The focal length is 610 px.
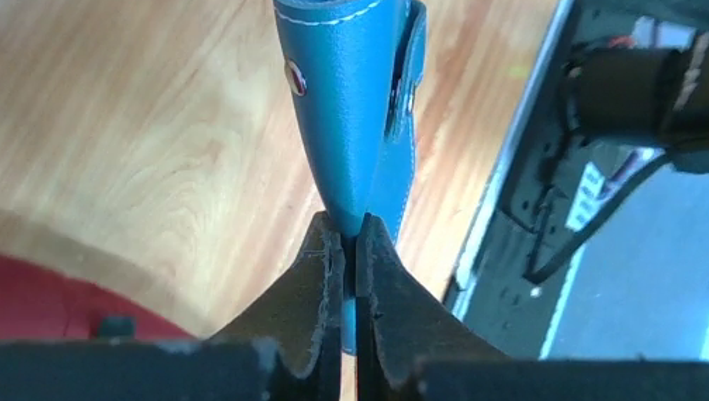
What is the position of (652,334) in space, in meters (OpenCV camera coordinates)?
(0.272, 0.122, 0.563)

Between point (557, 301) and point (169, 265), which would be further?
point (557, 301)

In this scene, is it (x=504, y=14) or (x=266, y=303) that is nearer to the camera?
(x=266, y=303)

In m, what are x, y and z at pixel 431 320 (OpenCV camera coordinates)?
(0.011, 0.016, 0.086)

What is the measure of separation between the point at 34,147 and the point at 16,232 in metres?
0.028

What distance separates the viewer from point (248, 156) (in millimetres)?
247

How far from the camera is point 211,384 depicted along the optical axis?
0.033m

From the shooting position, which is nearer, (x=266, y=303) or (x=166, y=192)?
(x=266, y=303)

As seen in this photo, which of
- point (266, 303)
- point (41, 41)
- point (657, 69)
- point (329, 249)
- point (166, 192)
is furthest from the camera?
point (657, 69)

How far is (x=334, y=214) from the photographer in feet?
0.402

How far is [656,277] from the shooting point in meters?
0.553

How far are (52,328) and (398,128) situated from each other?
0.110m

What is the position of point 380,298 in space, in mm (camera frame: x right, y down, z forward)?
(4, 15, 93)

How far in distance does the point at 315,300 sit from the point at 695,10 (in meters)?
0.106

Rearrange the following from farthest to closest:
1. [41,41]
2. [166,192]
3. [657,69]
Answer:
1. [657,69]
2. [166,192]
3. [41,41]

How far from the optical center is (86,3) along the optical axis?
0.194 meters

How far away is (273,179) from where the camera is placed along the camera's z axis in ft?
0.842

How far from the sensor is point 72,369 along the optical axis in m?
0.033

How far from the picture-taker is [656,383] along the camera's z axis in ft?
0.109

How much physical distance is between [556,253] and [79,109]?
1.015 ft

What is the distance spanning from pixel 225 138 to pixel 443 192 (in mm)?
141

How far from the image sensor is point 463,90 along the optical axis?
1.091 feet

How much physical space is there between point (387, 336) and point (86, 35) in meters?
0.166
